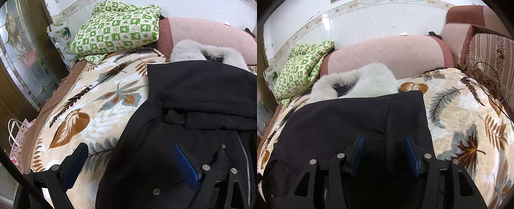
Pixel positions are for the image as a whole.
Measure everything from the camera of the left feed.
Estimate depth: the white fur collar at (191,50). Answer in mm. Roughly 319 millimeters
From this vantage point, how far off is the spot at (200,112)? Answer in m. Roughly 0.181 meters
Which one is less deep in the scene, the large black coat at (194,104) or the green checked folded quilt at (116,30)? The large black coat
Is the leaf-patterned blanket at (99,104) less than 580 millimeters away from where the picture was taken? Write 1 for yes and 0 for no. 1
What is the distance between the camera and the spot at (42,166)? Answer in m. Roughly 0.212 meters
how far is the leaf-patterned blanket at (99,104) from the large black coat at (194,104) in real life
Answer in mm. Roughly 262 millimeters
